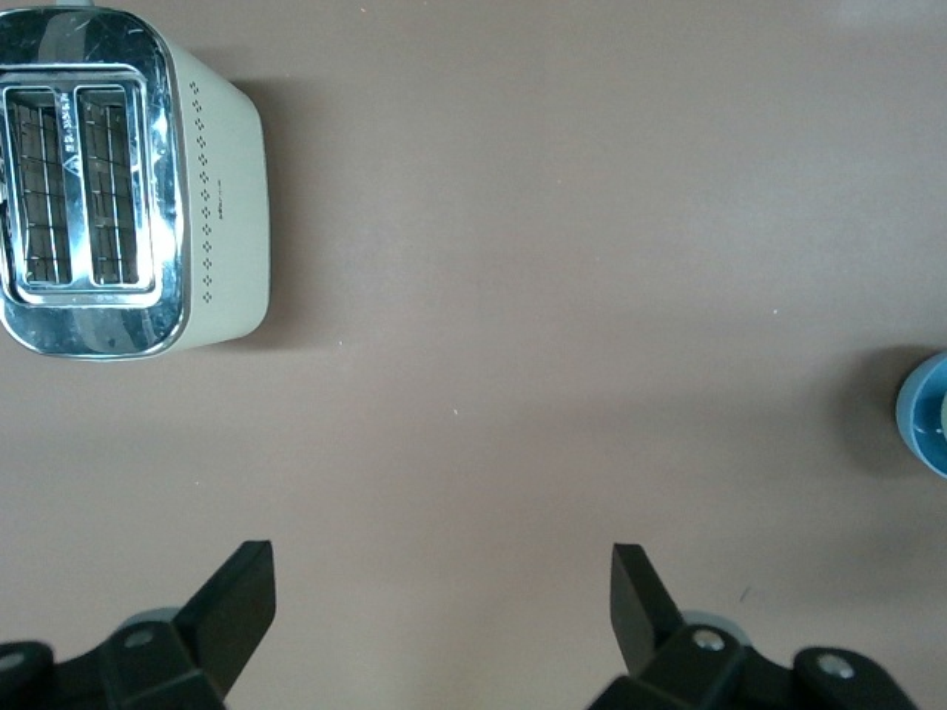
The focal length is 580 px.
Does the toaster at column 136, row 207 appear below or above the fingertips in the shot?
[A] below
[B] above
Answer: [B]
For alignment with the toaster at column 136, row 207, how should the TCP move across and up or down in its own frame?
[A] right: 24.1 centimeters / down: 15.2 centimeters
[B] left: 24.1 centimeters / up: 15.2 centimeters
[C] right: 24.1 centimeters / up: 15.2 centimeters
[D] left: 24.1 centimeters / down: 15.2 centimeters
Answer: [B]
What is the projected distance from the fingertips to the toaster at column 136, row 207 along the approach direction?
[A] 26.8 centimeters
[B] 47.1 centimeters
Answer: [A]
